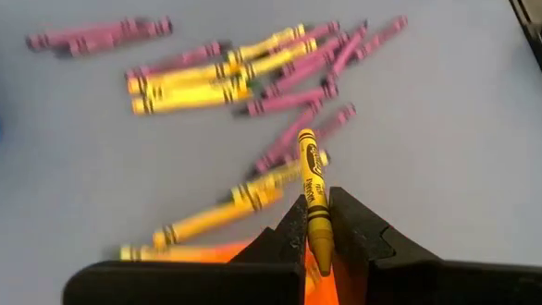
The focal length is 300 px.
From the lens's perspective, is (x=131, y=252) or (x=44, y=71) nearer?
(x=131, y=252)

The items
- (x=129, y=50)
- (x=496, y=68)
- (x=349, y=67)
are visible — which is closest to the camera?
(x=129, y=50)

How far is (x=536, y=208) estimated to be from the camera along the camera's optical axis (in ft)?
0.814

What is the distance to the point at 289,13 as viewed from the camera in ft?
0.937

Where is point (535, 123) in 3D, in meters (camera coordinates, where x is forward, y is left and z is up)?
(0.281, -0.257, 0.028)

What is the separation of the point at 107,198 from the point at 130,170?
0.92 inches

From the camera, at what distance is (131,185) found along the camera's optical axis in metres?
0.210

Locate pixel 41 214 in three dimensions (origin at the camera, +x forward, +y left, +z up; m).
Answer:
(0.195, 0.149, -0.040)

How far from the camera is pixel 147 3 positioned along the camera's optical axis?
267 millimetres

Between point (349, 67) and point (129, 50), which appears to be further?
point (349, 67)

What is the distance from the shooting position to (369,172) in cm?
23.8

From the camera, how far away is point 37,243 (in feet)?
0.621

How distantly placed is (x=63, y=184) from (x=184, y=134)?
86 mm

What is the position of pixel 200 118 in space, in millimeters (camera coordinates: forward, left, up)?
(235, 55, 26)

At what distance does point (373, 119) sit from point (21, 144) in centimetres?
26.6

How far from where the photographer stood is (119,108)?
22.8cm

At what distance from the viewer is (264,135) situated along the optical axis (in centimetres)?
23.7

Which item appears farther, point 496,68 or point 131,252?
point 496,68

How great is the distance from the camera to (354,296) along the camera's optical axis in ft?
0.216

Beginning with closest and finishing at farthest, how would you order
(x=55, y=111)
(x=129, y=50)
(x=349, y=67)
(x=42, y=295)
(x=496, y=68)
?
(x=42, y=295) → (x=55, y=111) → (x=129, y=50) → (x=349, y=67) → (x=496, y=68)

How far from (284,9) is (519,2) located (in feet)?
0.948

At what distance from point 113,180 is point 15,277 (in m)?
0.076

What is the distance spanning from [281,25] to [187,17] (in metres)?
0.086
